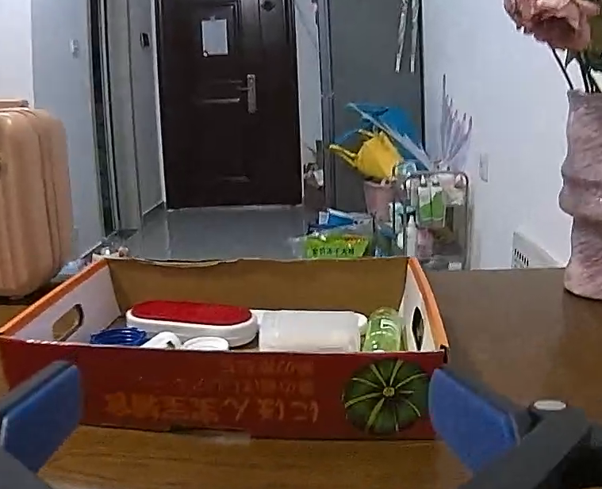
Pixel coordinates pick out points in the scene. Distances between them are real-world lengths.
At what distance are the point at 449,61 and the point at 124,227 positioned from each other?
2698 millimetres

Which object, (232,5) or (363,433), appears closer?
(363,433)

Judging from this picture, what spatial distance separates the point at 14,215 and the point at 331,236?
242.4cm

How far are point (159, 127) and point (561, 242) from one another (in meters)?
4.174

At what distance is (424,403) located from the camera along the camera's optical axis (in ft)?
1.262

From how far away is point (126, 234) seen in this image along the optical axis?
417.7cm

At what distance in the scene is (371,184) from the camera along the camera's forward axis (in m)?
2.911

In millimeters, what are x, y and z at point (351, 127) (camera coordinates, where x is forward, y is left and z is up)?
(3145, -278, 627)

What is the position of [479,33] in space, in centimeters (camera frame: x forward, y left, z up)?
(192.9, -64.0, 73.7)

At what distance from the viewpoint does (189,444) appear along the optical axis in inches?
15.53

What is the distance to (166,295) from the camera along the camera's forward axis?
61.5 centimetres

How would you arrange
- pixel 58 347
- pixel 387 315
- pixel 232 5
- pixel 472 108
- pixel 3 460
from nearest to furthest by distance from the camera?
1. pixel 3 460
2. pixel 58 347
3. pixel 387 315
4. pixel 472 108
5. pixel 232 5

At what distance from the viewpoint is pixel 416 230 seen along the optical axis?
2.216m

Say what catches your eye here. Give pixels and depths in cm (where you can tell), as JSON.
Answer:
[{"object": "green bottle", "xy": [384, 330], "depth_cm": 50.7}, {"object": "clear plastic container", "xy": [307, 330]}, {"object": "open red cardboard box", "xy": [177, 395], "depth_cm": 39.6}, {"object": "blue ring lid", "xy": [116, 337]}, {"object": "red-and-white oblong case", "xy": [189, 318], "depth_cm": 55.3}]

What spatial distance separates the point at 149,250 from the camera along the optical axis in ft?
12.608

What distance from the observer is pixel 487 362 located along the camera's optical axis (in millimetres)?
508

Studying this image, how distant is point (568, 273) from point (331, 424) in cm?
42.4

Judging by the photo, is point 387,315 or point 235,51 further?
point 235,51
